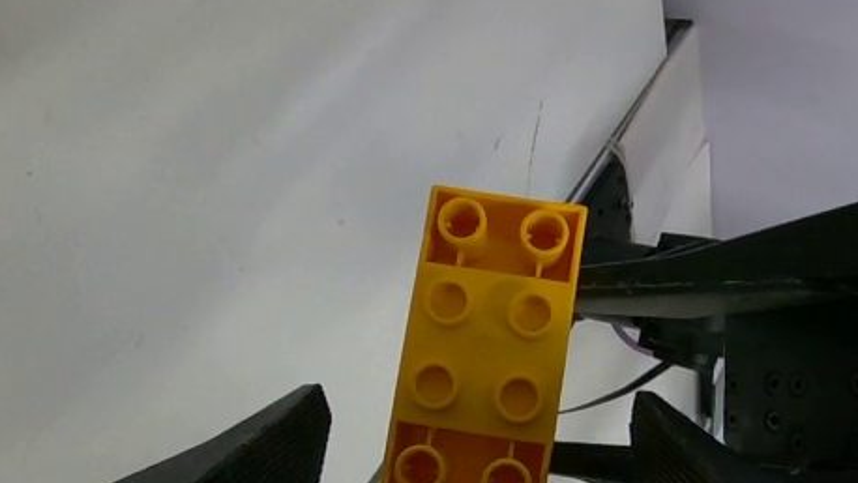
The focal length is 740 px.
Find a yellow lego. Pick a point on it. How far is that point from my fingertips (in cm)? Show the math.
Where the fingertips would meet: pixel (473, 399), depth ≈ 14.9 cm
Yellow lego: pixel (499, 261), depth ≈ 14.2 cm
Forward = object depth − fingertip depth = 14.2 − 14.9 = -0.7 cm
Right of the fingertips ≈ 0.5 cm
Down from the fingertips ≈ -2.7 cm
Straight-line distance = √(forward² + right² + down²) = √((-0.7)² + 0.5² + (-2.7)²) = 2.8 cm
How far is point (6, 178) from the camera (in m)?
0.220
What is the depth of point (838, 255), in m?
0.147
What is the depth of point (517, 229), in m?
0.141
